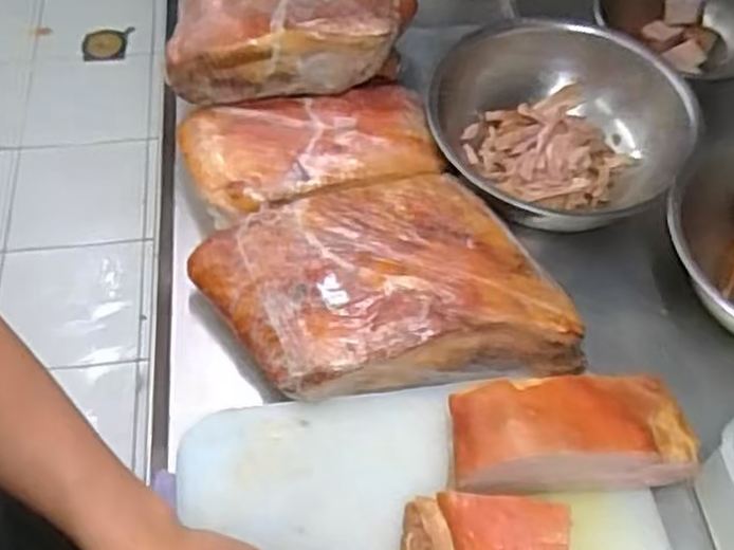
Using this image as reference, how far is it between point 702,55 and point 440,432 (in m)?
0.535

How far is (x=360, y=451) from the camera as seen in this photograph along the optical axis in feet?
1.935

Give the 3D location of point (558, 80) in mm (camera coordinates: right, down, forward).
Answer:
(197, -199, 805)

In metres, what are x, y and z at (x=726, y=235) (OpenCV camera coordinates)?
(0.332, -0.037, 0.727)

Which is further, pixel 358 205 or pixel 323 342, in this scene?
pixel 358 205

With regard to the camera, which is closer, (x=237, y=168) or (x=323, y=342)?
(x=323, y=342)

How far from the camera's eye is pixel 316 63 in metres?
0.706

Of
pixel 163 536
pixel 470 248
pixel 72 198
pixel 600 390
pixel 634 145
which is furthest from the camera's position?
pixel 72 198

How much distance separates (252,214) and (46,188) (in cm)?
149.0

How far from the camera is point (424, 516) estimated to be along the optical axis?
0.528 meters

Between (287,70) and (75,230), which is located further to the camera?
(75,230)

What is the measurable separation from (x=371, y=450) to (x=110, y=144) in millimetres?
1503

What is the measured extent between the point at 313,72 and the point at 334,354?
0.892 feet

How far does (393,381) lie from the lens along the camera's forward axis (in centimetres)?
60.9

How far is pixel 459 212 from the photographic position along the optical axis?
67.1cm

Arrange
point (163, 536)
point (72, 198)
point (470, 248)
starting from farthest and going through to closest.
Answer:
point (72, 198) → point (470, 248) → point (163, 536)

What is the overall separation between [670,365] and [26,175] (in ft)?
5.650

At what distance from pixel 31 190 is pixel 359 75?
1.518 m

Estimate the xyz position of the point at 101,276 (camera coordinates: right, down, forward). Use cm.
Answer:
(-56.3, 0.3, 166.4)

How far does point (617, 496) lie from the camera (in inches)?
22.53

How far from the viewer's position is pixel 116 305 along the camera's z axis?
65.16 inches

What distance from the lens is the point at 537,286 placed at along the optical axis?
62.7 cm

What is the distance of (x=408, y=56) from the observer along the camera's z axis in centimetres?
86.6
